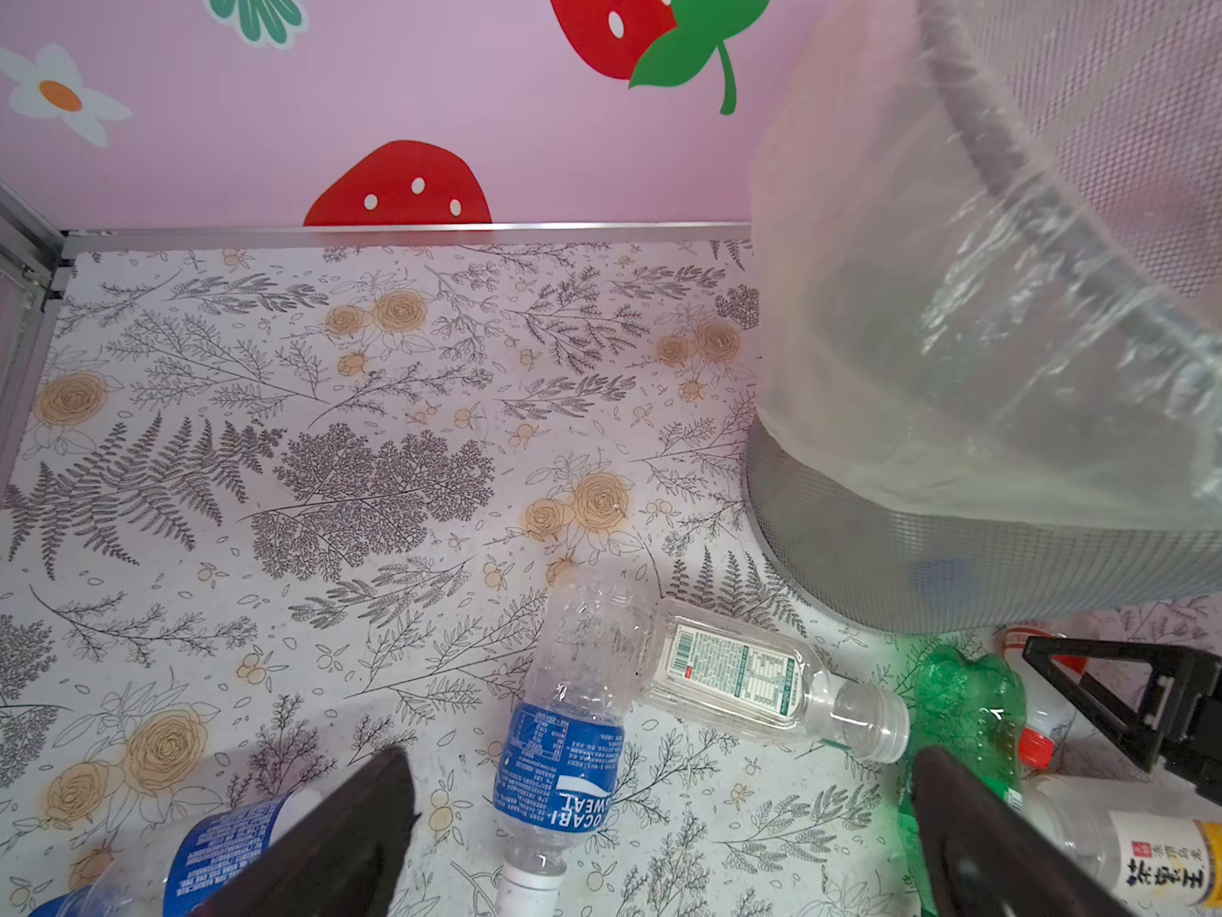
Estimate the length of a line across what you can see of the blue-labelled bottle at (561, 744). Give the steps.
Real size ~ 5.9 cm
Edges: (509, 730), (618, 761)
Apparent size = sqrt((618 - 509)**2 + (761 - 730)**2) = 113 px
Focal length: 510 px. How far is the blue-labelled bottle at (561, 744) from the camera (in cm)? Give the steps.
Depth = focal length * real size / apparent size = 510 * 5.9 / 113 = 26.6 cm
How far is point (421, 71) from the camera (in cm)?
36.7
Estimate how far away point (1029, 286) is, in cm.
11.9
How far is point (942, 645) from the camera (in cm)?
35.2
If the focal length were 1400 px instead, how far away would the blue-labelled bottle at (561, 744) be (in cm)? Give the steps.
Depth = focal length * real size / apparent size = 1400 * 5.9 / 113 = 73.1 cm
